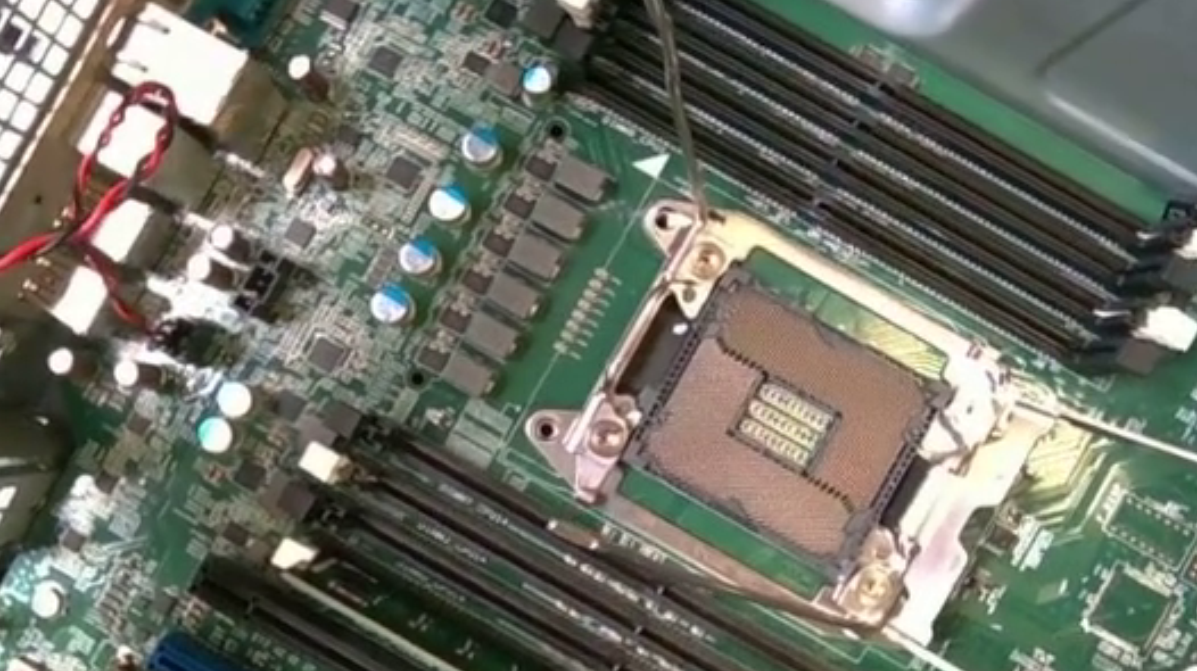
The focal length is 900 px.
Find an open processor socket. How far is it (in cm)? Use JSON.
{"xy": [799, 426], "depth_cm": 20.8}
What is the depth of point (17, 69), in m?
0.162
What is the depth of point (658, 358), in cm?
20.9
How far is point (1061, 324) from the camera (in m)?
0.206
